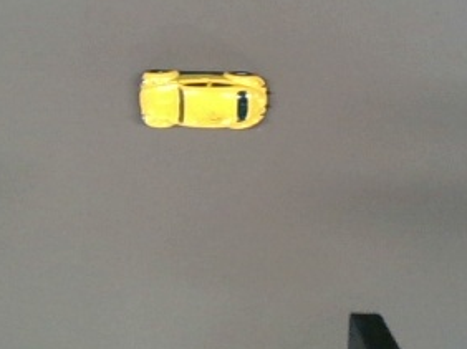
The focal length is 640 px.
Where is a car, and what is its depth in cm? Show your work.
Pixel: (212, 100)
Edges: (139, 99), (267, 99)
Size in the image = 267 - 139 = 128 px
True size: about 10.5 cm
Depth = focal length * true size / size in the image = 640 * 10.5 / 128 = 52.5 cm
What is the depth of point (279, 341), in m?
0.600
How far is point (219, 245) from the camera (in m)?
0.581
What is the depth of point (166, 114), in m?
0.528
